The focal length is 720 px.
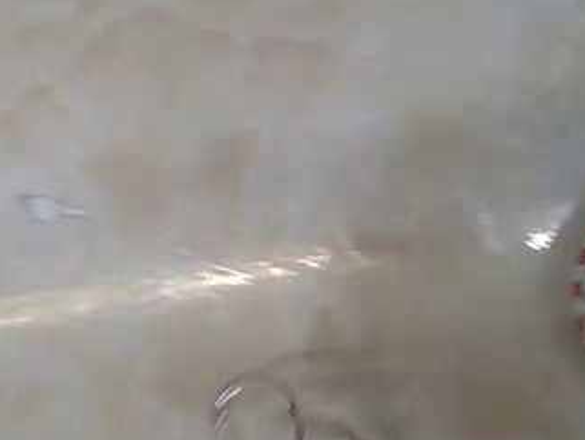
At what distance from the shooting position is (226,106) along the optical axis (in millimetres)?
171

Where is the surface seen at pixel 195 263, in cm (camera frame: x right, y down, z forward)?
(-2.3, 1.1, 17.2)

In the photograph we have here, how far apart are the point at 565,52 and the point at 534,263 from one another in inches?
1.83

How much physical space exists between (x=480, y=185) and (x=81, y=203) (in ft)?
0.313

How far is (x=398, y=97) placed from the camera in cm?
16.5

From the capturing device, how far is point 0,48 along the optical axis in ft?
0.592

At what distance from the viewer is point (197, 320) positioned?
0.171 meters

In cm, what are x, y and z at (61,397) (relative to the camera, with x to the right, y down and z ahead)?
(-5.8, 4.4, 17.7)

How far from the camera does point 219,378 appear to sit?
17.0 centimetres

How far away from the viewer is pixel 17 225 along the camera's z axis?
7.06 inches

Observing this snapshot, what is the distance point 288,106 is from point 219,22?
0.087 feet

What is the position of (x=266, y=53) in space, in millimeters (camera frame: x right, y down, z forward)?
(-6, -39, 169)

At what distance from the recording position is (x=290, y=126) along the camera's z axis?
0.168 m

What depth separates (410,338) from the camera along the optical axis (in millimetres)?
163

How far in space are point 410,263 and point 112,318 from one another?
74 millimetres

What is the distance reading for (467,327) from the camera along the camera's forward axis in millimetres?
161

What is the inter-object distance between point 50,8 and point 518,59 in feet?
0.372

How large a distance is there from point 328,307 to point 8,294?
82 millimetres
